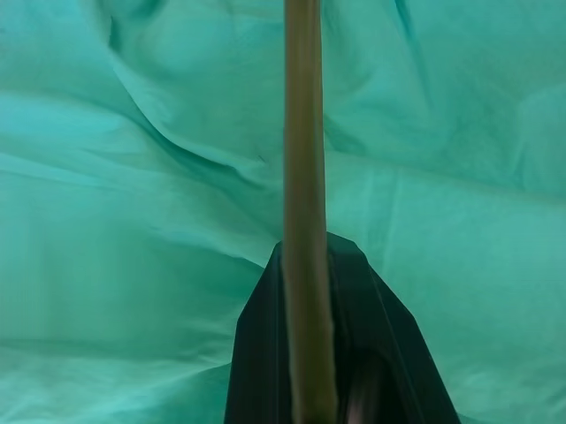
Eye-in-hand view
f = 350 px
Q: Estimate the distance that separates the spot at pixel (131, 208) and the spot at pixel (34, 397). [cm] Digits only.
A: 8.8
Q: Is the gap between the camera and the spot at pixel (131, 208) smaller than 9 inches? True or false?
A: True.
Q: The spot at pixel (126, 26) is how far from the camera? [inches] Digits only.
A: 6.7
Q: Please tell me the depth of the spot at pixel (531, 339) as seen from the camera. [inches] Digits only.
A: 4.7
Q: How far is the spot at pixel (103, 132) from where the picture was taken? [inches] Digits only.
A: 6.6
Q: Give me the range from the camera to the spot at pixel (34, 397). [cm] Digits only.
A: 14.3
